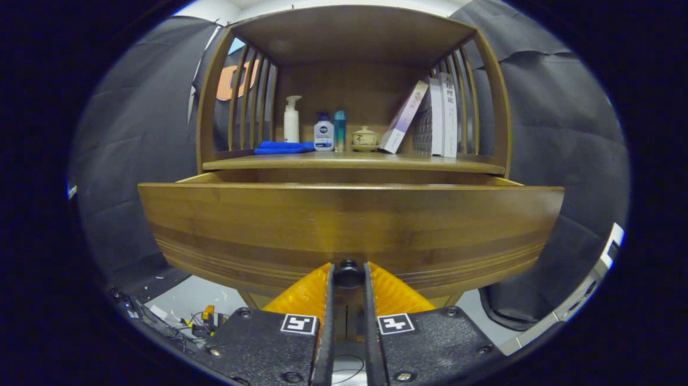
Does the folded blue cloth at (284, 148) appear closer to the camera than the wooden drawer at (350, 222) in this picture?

No.

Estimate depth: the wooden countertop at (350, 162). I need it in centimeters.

~26.2 cm.

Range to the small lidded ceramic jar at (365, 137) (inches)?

~20.0 in.

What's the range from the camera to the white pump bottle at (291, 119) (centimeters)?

~49.9 cm.

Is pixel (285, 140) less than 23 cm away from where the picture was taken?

No.

